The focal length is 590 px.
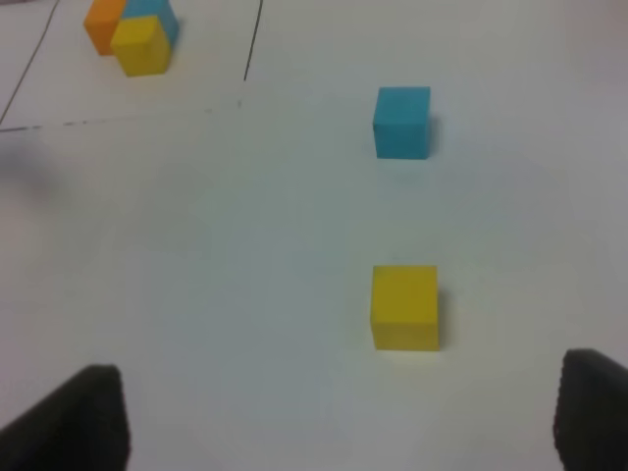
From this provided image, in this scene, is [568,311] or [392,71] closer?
[568,311]

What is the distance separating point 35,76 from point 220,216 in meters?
0.321

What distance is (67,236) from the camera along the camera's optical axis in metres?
0.490

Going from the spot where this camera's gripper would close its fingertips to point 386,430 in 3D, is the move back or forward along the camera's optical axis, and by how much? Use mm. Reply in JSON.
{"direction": "forward", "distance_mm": 228}

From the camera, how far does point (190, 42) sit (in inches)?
24.57

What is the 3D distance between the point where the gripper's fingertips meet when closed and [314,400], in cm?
25.6

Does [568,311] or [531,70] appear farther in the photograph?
[531,70]

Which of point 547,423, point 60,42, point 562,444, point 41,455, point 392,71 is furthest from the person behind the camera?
point 60,42

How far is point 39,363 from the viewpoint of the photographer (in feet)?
1.381

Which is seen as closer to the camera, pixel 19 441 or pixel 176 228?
pixel 19 441

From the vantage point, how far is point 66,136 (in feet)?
1.867

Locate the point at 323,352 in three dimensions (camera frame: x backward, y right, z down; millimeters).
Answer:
(-384, 7, 74)

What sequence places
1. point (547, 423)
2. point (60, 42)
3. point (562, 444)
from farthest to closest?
point (60, 42), point (547, 423), point (562, 444)

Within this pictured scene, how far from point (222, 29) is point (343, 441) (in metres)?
0.454

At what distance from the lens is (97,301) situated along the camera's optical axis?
444 mm

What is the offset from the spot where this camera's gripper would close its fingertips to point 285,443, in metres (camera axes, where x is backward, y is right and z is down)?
(-0.235, -0.021, 0.091)

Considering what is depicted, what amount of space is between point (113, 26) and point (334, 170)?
0.978 feet

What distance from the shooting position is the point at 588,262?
38.7cm

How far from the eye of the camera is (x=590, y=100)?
0.471 metres

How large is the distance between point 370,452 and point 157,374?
152mm

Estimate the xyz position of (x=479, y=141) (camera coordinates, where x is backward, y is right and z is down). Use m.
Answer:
(-0.467, 0.132, -0.077)

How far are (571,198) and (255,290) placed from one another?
0.232 m

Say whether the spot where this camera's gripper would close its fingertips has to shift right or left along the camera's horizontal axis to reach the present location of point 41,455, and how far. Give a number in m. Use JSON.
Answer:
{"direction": "left", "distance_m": 0.044}

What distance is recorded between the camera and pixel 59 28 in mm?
692

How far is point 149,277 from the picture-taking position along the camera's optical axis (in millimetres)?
449

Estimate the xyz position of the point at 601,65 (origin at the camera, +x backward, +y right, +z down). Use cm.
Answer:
(-49.1, 23.8, -14.3)
